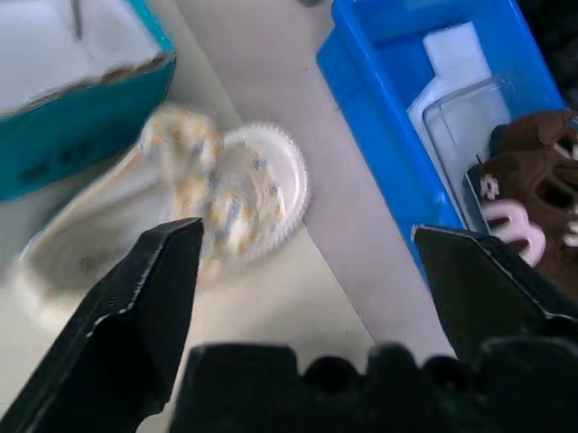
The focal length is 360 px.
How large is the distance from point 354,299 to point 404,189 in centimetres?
9.8

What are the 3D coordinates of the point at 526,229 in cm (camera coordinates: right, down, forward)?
(18.1, 1.0, 26.4)

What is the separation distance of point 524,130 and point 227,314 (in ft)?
0.911

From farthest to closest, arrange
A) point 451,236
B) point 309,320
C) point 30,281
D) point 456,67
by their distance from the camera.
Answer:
point 456,67 > point 309,320 > point 30,281 > point 451,236

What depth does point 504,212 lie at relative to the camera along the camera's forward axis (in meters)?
0.271

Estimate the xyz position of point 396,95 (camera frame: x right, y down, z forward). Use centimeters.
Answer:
(8.2, -8.9, 26.1)

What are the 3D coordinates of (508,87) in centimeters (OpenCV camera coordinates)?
(24.1, -13.8, 37.9)

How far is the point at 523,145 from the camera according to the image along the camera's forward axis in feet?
0.947

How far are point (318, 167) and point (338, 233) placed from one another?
0.056 metres

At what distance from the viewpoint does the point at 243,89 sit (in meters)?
0.279

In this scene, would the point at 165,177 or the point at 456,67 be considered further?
the point at 456,67

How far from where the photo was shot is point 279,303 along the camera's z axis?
252mm

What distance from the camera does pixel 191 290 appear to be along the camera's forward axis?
0.089 m

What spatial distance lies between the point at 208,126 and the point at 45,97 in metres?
0.071

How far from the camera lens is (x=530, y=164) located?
0.273 m

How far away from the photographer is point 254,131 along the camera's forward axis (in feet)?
0.896

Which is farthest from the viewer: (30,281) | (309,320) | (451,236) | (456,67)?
(456,67)

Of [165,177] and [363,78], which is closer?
[165,177]

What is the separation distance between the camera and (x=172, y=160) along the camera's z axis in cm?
17.9

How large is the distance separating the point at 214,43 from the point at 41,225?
0.182 meters

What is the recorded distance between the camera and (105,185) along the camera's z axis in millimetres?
177

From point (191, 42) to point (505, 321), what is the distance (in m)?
0.278

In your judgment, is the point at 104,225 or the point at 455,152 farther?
the point at 455,152
